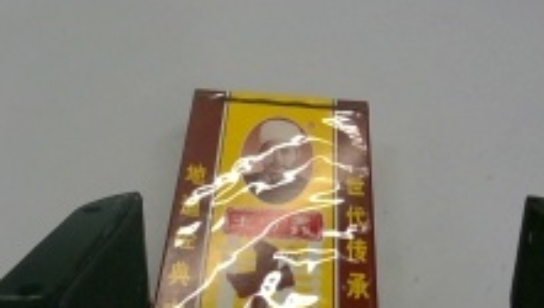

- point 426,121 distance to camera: 20.7 centimetres.
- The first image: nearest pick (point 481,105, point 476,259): Point 476,259.
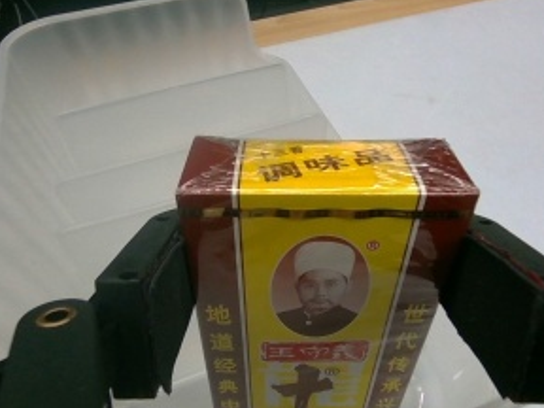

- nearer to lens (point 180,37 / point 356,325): Point 356,325.
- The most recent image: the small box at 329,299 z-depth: 8.7 centimetres.
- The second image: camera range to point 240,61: 25.2 centimetres.
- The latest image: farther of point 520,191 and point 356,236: Point 520,191.
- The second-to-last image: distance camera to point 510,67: 22.7 centimetres.
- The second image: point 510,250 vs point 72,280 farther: Point 72,280.
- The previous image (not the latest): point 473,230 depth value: 17.9 centimetres.
